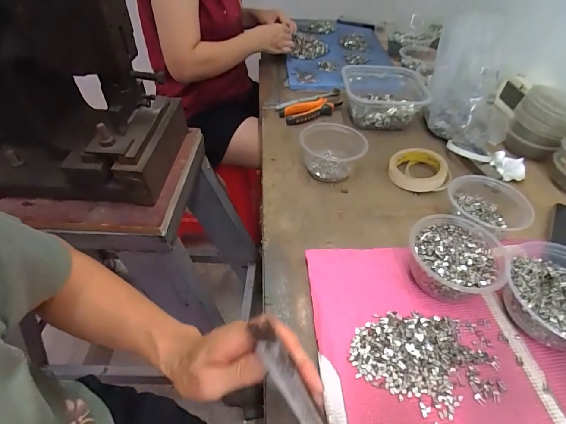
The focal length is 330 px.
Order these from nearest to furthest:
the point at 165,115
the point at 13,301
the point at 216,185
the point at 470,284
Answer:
the point at 13,301 < the point at 470,284 < the point at 165,115 < the point at 216,185

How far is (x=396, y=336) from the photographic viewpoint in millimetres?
365

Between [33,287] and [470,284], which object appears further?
[470,284]

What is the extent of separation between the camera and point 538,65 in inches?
33.35

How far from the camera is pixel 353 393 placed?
33.3cm

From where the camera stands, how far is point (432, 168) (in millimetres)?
592

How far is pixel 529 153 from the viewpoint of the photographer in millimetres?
627

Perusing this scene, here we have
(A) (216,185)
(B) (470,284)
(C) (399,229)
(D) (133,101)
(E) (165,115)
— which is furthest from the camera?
(A) (216,185)

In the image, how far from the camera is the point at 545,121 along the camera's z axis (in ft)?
1.903

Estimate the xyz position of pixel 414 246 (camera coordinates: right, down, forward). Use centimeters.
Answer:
(16.4, 4.3, 40.2)

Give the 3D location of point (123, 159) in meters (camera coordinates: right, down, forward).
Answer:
(-0.242, -0.081, 0.527)

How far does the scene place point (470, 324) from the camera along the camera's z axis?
15.02 inches

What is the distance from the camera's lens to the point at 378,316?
15.33 inches

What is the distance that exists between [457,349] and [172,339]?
30.4 centimetres

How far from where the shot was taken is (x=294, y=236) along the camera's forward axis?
1.611 feet

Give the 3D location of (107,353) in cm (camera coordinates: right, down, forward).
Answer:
(-40.9, 33.2, 81.0)

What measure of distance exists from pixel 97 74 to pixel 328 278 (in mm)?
449

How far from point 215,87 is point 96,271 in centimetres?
70.7

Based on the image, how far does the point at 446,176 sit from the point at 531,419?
0.365 meters

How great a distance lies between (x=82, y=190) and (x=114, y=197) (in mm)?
51

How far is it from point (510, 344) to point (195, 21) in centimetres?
84.6

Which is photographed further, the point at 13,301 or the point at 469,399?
the point at 469,399

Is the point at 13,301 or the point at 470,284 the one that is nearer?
the point at 13,301
